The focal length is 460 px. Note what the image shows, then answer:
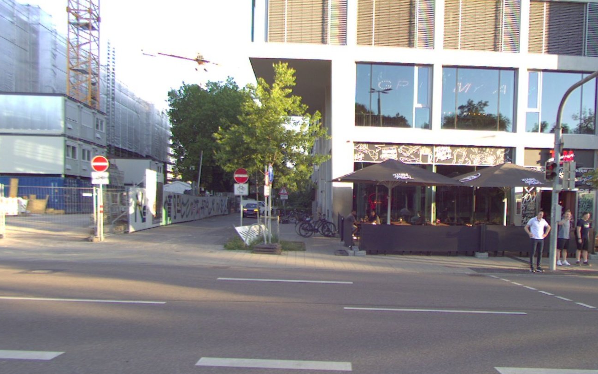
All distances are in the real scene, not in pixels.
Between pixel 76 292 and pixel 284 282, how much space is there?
3990mm

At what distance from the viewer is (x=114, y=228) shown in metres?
21.6

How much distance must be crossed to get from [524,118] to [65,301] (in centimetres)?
2123

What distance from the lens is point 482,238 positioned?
15985 millimetres

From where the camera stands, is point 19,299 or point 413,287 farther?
point 413,287

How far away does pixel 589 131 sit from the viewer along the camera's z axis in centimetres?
2199

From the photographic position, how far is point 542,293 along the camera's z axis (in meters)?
9.18

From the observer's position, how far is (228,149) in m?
18.0

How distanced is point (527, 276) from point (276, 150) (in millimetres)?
11391

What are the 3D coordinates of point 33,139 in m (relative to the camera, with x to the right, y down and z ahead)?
(-19.20, -3.25, 34.51)

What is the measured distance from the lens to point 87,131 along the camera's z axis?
126 feet

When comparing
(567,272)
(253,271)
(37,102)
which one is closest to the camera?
(253,271)

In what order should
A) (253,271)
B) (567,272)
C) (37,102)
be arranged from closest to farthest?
(253,271)
(567,272)
(37,102)

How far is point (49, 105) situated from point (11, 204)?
9199 mm

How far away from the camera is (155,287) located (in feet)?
29.2

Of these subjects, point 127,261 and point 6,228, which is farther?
point 6,228

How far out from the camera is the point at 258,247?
632 inches

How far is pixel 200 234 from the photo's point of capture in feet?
69.8

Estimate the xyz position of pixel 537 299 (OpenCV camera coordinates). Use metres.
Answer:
(4.43, 2.01, 8.15)

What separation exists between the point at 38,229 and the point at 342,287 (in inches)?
638

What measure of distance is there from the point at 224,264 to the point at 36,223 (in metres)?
13.6

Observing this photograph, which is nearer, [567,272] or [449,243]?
[567,272]

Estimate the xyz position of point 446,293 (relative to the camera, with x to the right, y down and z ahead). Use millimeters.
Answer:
(2896, 2003, 8736)
